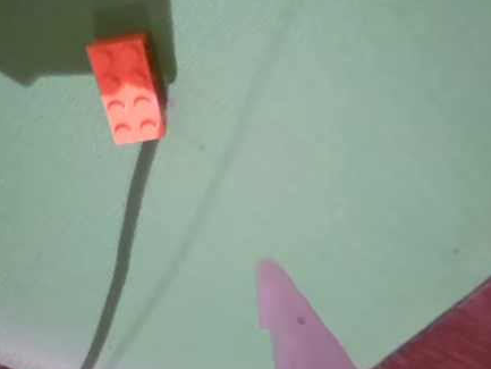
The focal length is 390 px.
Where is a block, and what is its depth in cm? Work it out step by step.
Pixel: (121, 64)
Edges: (116, 37), (140, 141)
Size in pixels = sqrt((140 - 116)**2 + (141 - 37)**2) = 107 px
True size ~ 3.2 cm
Depth = focal length * true size / size in pixels = 390 * 3.2 / 107 = 11.7 cm
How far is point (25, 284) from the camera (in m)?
0.156
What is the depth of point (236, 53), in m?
0.122
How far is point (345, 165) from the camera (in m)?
0.141
